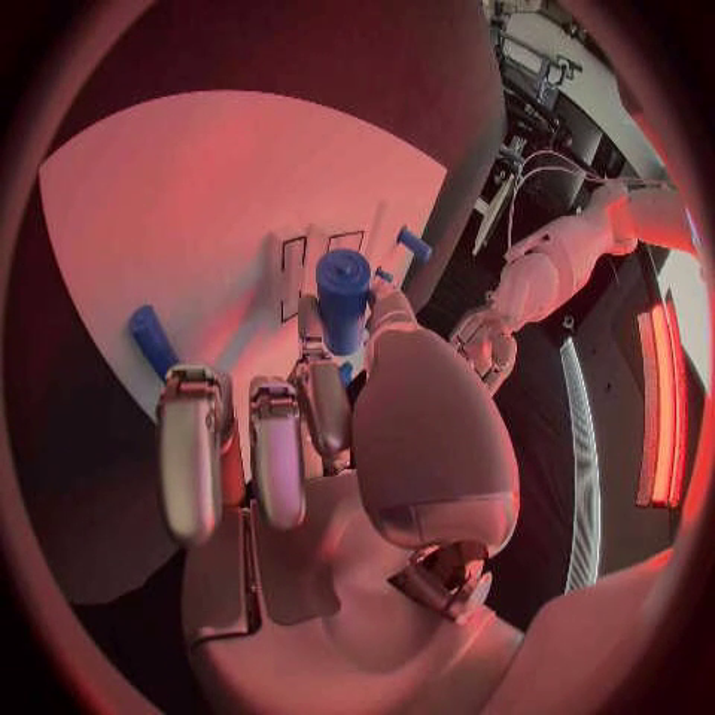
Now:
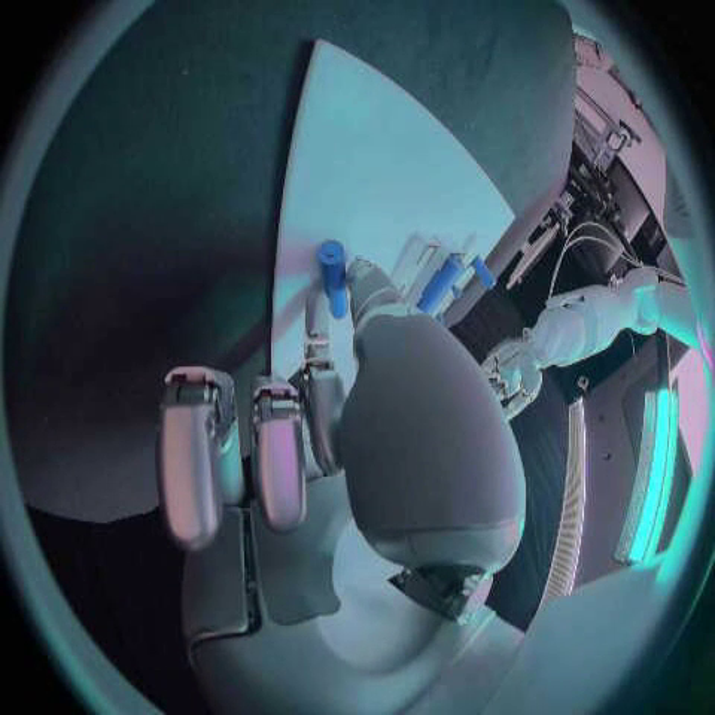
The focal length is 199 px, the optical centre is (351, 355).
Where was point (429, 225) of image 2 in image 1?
[288, 216]
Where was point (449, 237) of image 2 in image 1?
[338, 218]
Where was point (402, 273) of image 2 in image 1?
[277, 287]
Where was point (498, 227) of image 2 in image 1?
[424, 186]
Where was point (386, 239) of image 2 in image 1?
[222, 262]
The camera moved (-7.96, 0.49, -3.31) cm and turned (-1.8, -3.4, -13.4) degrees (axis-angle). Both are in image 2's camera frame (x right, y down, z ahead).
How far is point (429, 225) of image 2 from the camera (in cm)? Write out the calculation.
In image 1: (288, 216)
Lens distortion: too large to triangulate
Estimated depth ≈ 14.3 cm
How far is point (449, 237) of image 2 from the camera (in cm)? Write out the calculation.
In image 1: (338, 218)
Lens distortion: too large to triangulate
Estimated depth ≈ 17.4 cm
